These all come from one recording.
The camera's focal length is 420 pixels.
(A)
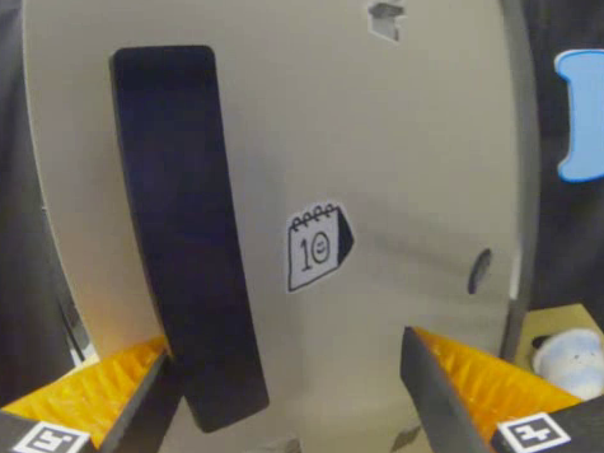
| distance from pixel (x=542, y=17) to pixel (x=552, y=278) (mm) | 616 |
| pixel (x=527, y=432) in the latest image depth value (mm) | 75 |
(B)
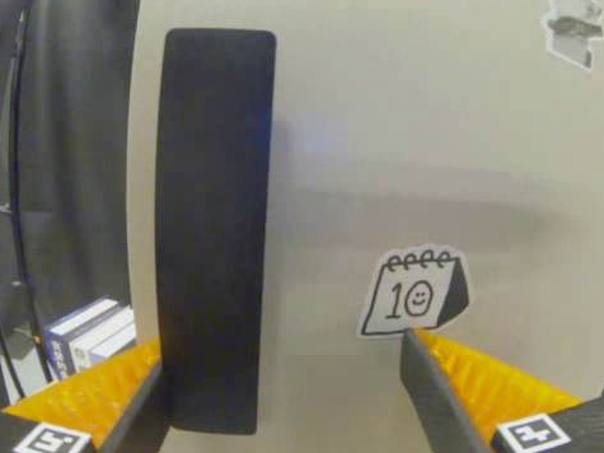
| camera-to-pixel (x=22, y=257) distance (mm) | 727 |
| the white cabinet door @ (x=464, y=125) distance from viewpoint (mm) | 136 |
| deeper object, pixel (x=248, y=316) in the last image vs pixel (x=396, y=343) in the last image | pixel (x=396, y=343) in the last image |
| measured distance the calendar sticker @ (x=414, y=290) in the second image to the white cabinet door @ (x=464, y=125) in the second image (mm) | 71 |
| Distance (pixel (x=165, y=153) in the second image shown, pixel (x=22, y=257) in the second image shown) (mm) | 829 |
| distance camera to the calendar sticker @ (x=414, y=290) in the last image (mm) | 148 |
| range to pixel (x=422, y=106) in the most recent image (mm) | 133 |
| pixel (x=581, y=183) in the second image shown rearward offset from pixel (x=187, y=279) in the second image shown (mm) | 28 |
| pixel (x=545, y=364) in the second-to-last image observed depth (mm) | 602 |
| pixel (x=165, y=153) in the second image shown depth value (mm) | 108 |
